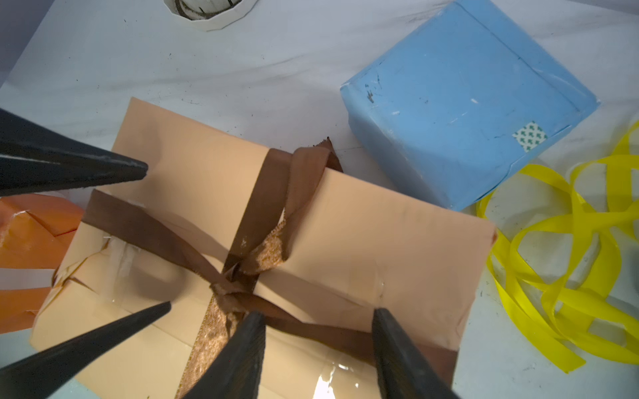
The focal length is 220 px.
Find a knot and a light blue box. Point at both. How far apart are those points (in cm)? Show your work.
Knot: pixel (234, 290), depth ≈ 11.9 cm
Light blue box: pixel (467, 104), depth ≈ 17.3 cm
Difference in the image plane ≈ 19.6 cm
Depth difference = 17.3 - 11.9 = 5.4 cm
Total distance = sqrt(difference in the image plane^2 + depth difference^2) = sqrt(19.6^2 + 5.4^2) = 20.3 cm
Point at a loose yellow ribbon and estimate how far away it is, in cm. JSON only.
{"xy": [570, 259], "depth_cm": 18.7}
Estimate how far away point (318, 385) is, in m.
0.110
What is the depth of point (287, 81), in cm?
29.4
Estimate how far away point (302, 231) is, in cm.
12.1
